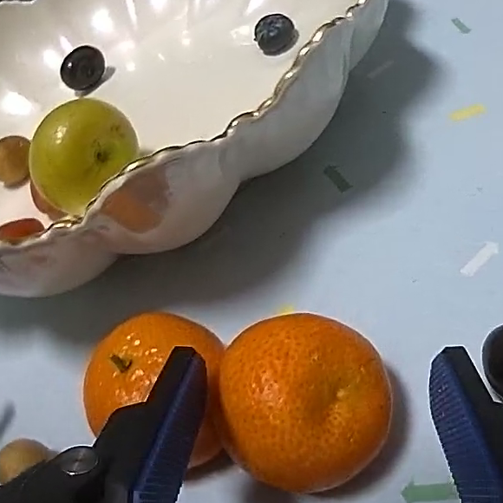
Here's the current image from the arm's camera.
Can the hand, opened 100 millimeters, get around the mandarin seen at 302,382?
yes
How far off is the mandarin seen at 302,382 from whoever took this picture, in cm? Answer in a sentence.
Seen from the camera, the mandarin seen at 302,382 lies at a depth of 11.3 centimeters.
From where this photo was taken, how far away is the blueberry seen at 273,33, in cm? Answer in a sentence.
Seen from the camera, the blueberry seen at 273,33 lies at a depth of 25.6 centimeters.
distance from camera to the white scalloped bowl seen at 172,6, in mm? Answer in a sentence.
The white scalloped bowl seen at 172,6 has a depth from the camera of 315 millimeters.
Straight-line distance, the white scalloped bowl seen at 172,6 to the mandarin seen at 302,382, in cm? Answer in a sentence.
From the white scalloped bowl seen at 172,6 to the mandarin seen at 302,382 it is 27.8 centimeters.
